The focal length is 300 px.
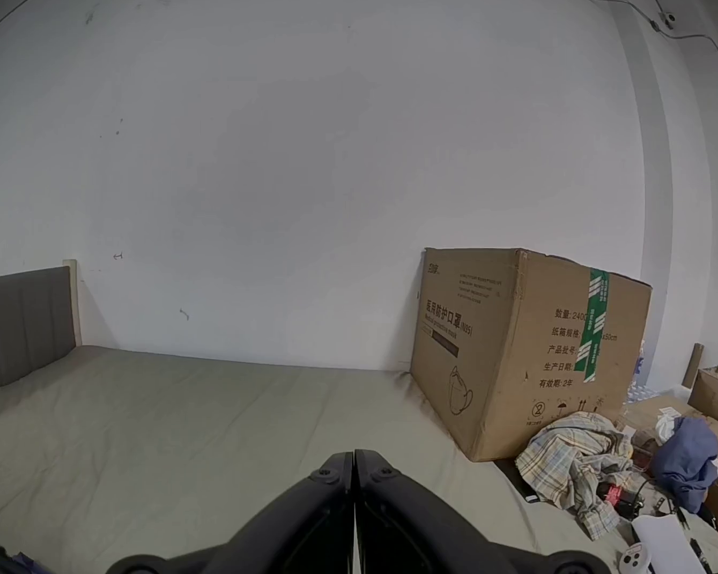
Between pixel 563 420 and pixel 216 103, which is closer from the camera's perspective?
pixel 563 420

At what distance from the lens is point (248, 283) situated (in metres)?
1.106

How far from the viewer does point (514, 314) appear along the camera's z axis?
573 mm

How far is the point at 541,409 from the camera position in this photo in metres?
0.606

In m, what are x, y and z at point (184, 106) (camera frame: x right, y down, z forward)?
(-0.708, -0.764, 0.991)

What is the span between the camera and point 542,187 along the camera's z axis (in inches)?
46.44

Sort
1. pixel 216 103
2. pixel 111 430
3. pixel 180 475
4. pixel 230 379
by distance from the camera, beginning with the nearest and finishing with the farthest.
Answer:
pixel 180 475
pixel 111 430
pixel 230 379
pixel 216 103

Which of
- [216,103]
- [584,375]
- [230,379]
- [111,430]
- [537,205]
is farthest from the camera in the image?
[537,205]

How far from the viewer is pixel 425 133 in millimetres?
1113

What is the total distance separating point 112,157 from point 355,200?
108.4cm

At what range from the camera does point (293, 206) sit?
1.096 meters

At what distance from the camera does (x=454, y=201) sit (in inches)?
45.43

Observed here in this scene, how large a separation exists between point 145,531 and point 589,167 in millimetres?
2019

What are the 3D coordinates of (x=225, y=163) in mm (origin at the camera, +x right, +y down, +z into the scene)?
(-505, -484, 1045)

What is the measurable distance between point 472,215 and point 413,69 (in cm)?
67.5

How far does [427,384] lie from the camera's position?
0.983m

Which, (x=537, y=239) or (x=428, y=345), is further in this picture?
(x=537, y=239)

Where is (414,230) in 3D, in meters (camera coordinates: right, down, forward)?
(0.214, -0.221, 1.155)

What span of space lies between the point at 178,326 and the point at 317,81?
1124 millimetres

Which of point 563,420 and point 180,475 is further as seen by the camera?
point 563,420

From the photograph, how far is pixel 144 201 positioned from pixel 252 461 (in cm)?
107.8

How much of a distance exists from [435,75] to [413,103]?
0.191 m

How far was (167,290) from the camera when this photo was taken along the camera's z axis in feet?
3.499
